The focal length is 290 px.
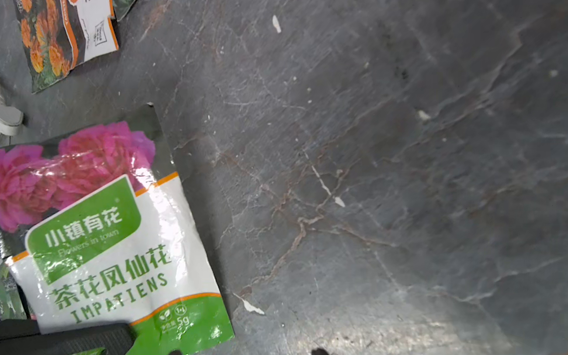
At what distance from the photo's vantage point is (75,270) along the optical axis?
0.15 metres

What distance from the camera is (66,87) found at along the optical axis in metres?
0.26

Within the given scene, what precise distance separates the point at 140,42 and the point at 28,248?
147 mm

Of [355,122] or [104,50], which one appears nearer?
[355,122]

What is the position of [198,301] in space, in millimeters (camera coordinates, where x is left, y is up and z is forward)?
(53, -72, 172)

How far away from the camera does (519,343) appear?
0.12 metres

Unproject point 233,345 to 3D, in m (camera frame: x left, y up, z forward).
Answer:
(0.034, -0.105, 0.187)

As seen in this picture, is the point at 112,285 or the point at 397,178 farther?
the point at 112,285

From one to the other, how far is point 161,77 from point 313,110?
0.380ft

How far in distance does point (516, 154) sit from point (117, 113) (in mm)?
248

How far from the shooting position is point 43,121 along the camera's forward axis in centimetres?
29.1

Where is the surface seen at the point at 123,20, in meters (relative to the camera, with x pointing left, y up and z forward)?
(0.121, 0.110, 0.213)

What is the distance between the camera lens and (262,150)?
6.49 inches

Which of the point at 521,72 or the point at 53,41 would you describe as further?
the point at 53,41

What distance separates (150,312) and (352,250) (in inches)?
4.90

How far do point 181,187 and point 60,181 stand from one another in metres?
0.06

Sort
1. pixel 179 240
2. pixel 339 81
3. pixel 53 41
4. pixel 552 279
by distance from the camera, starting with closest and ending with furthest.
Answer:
pixel 552 279 → pixel 339 81 → pixel 179 240 → pixel 53 41

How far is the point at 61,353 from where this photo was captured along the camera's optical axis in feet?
0.47

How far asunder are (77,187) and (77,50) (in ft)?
0.52

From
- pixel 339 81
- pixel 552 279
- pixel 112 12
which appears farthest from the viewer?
pixel 112 12

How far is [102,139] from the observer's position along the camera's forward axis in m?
0.15

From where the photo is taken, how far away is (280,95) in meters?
0.16

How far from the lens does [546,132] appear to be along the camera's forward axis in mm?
112
